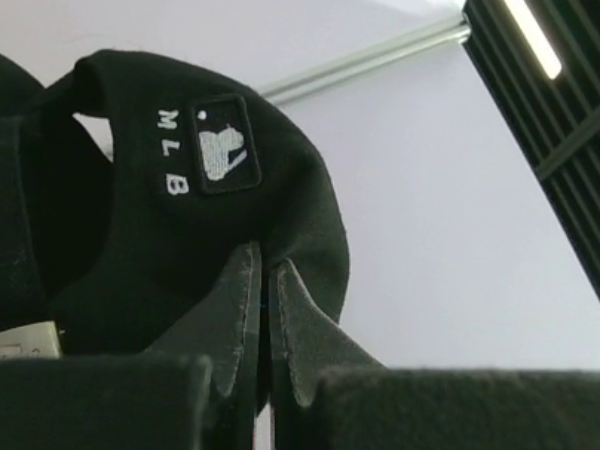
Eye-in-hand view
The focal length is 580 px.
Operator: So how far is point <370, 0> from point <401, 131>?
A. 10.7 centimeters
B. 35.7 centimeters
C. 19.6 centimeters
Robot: C
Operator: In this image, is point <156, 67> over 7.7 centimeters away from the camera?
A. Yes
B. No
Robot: A
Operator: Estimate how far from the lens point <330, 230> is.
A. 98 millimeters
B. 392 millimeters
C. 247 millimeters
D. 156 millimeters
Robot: D
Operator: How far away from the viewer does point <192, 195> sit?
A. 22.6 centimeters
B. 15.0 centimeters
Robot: B
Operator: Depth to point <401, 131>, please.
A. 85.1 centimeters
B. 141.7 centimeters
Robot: A
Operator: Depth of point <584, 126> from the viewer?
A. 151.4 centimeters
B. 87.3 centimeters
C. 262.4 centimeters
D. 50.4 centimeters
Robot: C
